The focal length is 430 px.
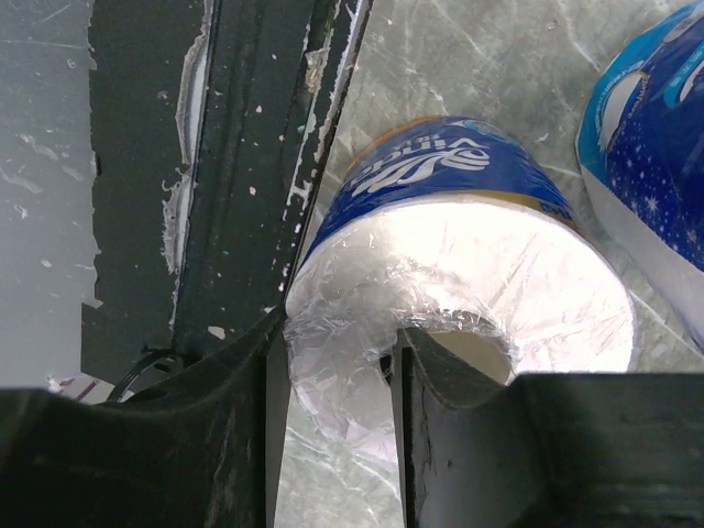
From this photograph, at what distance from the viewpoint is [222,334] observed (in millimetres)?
272

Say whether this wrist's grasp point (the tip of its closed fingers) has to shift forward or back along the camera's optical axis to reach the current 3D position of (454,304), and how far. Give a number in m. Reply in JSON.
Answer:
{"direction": "back", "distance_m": 0.029}

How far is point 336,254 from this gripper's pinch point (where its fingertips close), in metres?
0.04

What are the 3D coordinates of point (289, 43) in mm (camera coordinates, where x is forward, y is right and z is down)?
(186, -31, -94)

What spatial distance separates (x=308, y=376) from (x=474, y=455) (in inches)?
3.66

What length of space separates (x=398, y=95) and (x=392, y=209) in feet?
0.33

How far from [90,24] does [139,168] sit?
0.07 m

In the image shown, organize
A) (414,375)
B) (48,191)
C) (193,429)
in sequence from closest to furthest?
(193,429)
(414,375)
(48,191)

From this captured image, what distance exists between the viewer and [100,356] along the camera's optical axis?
0.29 meters

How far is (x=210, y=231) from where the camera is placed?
23.7 centimetres

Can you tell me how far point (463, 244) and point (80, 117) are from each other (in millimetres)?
204

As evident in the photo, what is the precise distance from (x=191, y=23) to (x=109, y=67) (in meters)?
0.05

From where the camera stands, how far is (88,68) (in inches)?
7.88

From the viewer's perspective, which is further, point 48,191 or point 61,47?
point 48,191

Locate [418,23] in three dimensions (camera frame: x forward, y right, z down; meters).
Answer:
(0.177, 0.024, -0.098)

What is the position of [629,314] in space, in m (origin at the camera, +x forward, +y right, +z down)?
(0.117, 0.074, 0.015)

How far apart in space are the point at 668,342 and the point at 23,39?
358 millimetres

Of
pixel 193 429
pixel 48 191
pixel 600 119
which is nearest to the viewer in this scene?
pixel 193 429

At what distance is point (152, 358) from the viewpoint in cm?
28.5

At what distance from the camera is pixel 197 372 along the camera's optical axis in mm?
78

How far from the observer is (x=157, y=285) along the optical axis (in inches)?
10.12

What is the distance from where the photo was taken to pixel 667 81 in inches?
5.12

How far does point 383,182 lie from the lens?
0.433 feet

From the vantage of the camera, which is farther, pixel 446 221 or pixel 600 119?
pixel 600 119

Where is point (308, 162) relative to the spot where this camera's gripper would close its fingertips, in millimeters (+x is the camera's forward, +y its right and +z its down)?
(62, -22, -65)

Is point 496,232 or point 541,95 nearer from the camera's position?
point 496,232

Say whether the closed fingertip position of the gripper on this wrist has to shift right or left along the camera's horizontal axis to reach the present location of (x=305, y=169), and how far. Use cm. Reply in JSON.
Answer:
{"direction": "left", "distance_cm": 2.4}
